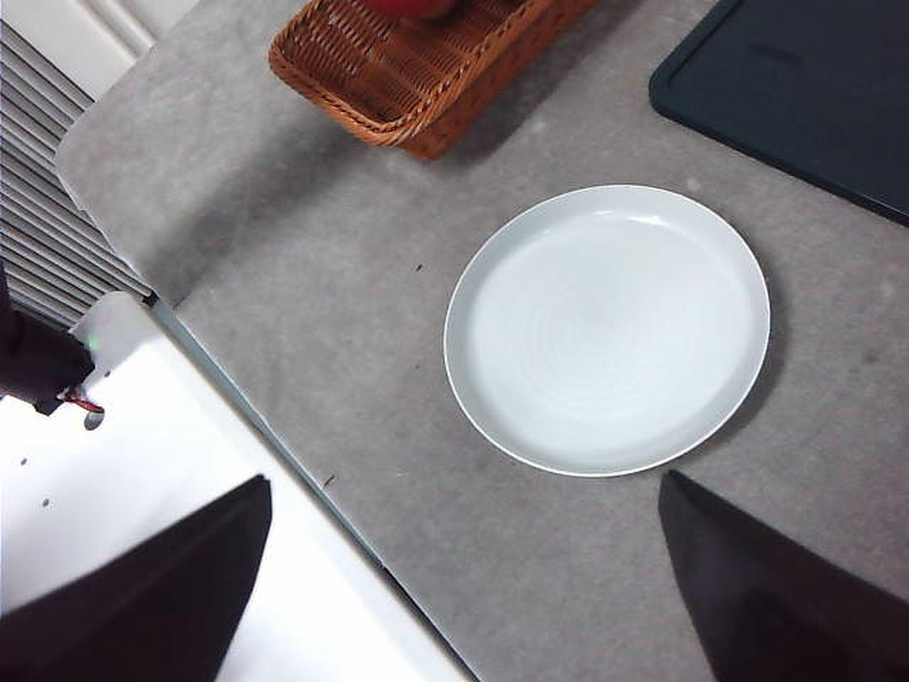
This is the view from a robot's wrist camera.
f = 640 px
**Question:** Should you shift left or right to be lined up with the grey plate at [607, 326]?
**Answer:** right

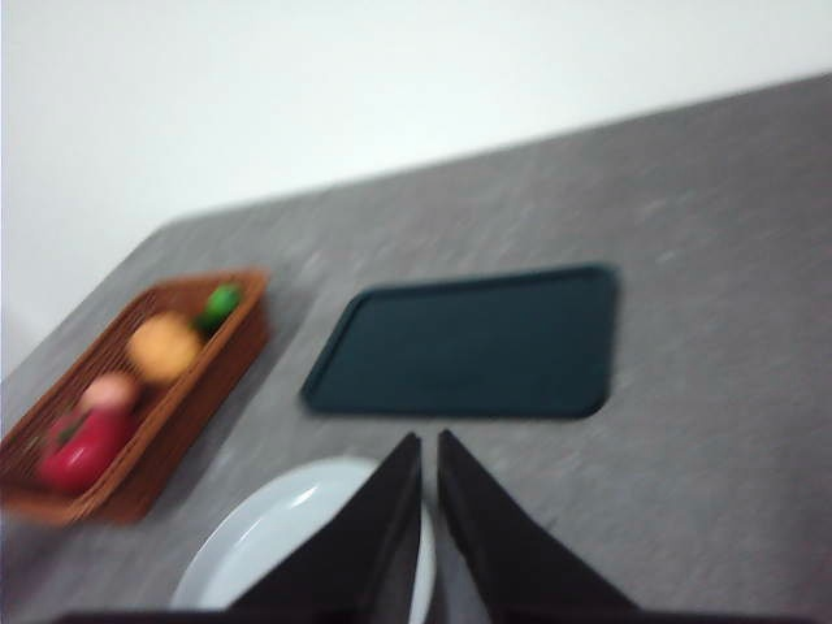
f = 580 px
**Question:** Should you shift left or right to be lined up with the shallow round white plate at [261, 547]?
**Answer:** left

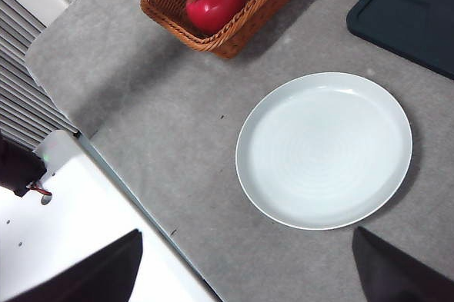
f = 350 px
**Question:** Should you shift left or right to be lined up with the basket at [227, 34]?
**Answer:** left

